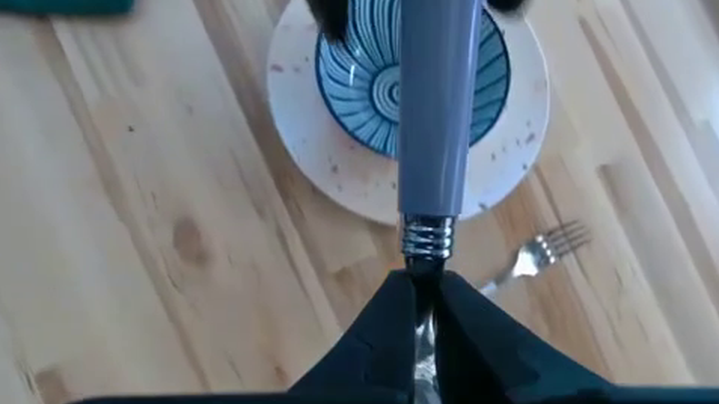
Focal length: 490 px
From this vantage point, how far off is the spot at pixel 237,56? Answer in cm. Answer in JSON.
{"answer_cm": 34.2}
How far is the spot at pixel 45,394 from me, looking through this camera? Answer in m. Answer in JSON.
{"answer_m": 0.297}
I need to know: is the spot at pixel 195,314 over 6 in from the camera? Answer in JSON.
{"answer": true}
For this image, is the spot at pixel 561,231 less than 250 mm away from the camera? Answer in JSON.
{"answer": false}
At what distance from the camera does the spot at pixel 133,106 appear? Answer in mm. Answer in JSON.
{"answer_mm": 328}
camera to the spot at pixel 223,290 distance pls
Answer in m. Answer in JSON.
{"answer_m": 0.320}
